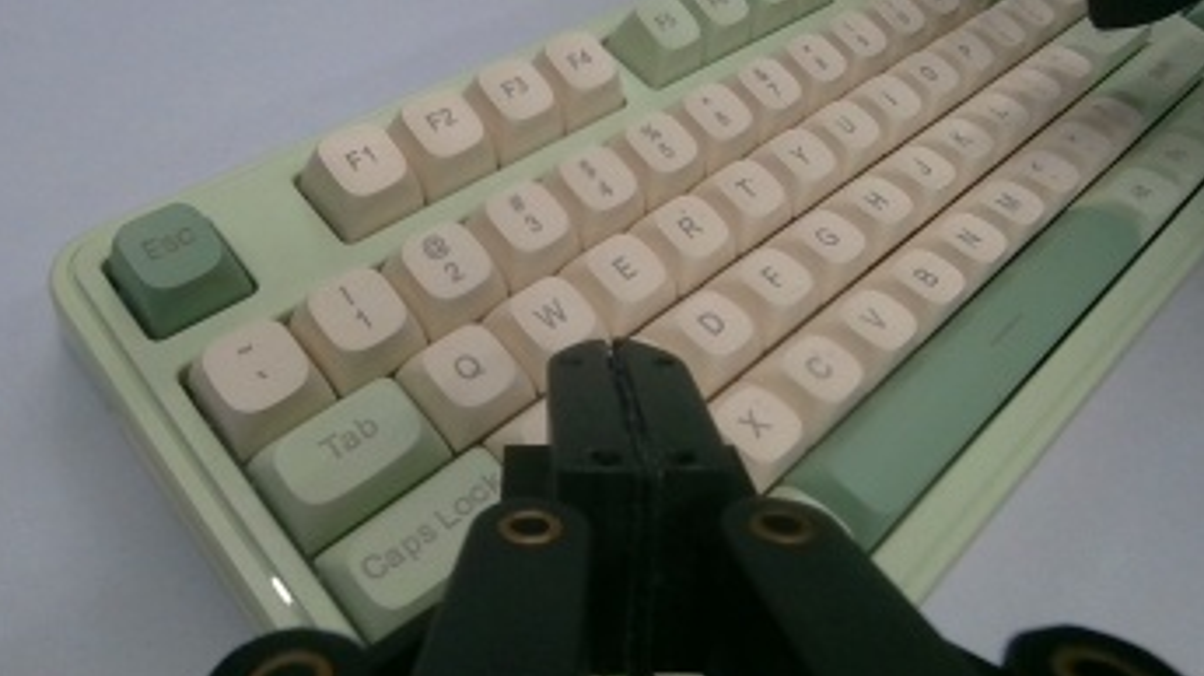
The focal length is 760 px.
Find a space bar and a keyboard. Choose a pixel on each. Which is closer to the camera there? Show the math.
Space bar: pixel (866, 474), depth: about 13.0 cm
Keyboard: pixel (866, 183), depth: about 17.0 cm
Depths: 13.0 < 17.0
Answer: space bar
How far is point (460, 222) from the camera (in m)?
0.151
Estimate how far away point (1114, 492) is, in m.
0.168
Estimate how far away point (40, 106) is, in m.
0.194
